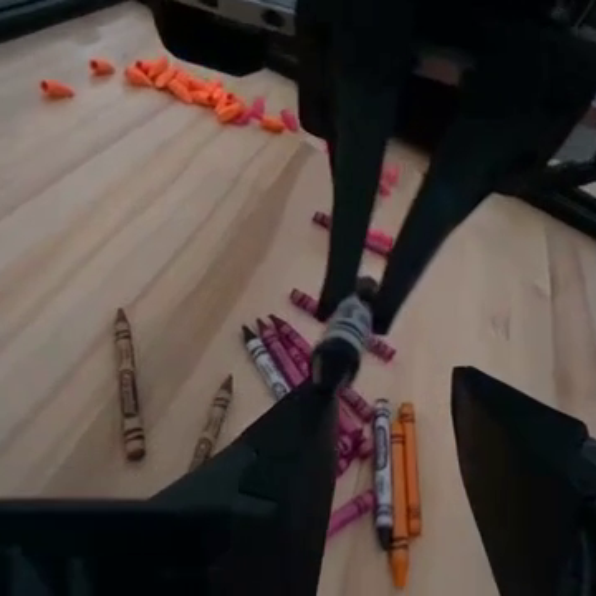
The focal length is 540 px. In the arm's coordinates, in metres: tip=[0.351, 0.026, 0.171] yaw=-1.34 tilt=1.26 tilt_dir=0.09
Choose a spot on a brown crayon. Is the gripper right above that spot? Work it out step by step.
Brown crayon: at (133, 436)
Spot straight below the gripper: below the image
Gap right in the image ≈ -0.058 m
Gap up in the image ≈ 0.084 m
Image right, in the arm's axes = (cos(yaw), sin(yaw)) = (cos(-1.34), sin(-1.34)) = (0.229, -0.973)
Image up, in the arm's axes = (-sin(yaw), cos(yaw)) = (0.973, 0.229)
Move = gap right × image right + gap up × image up = -0.058 × (0.229, -0.973) + 0.084 × (0.973, 0.229) = (0.068, 0.076) m
Goal = tip + move = (0.351, 0.026) + (0.068, 0.076) = (0.419, 0.102) m
Distance to move = √(0.068² + 0.076²) = 0.102 m
Lined up (within 0.02 m)? 0.102 ≥ 0.02, so no
